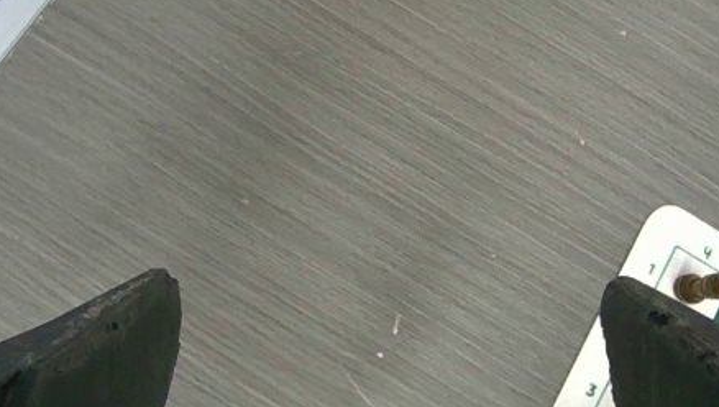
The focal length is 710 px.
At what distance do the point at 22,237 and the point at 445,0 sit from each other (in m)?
0.254

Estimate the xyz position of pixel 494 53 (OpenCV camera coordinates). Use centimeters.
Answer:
(7.6, -8.4, 39.4)

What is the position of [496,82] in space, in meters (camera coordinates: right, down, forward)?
(0.077, -0.067, 0.391)

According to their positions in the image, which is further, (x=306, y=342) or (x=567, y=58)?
(x=567, y=58)

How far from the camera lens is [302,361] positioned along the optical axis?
358 mm

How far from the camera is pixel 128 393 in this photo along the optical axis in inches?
4.83

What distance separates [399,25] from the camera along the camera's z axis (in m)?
0.392

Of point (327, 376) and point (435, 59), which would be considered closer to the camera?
point (327, 376)

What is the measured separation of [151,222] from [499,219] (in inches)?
7.11

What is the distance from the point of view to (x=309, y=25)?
388mm

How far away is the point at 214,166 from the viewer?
372 millimetres

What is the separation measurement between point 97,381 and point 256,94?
282 mm

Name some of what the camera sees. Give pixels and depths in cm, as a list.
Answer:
- bare table (329, 102): 38.2 cm

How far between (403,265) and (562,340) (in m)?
0.094

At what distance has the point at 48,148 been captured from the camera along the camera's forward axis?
0.366 metres

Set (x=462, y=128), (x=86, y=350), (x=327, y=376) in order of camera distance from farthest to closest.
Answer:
(x=462, y=128) → (x=327, y=376) → (x=86, y=350)

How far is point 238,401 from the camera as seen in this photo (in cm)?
35.3

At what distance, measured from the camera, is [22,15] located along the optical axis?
1.255ft
